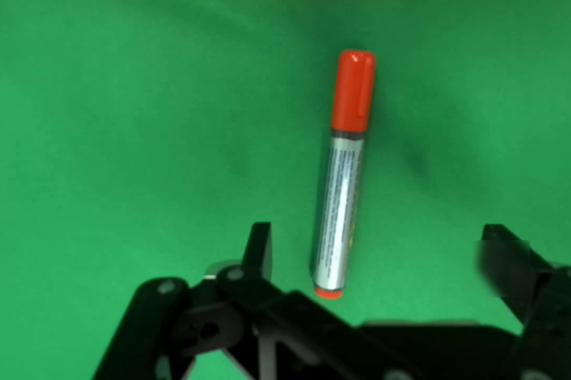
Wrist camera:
To fit around the red marker, the fingers should spread 17 millimetres.
The range from the camera to the red marker is 196 millimetres.
The physical length of the red marker comes to roughly 131 millimetres.
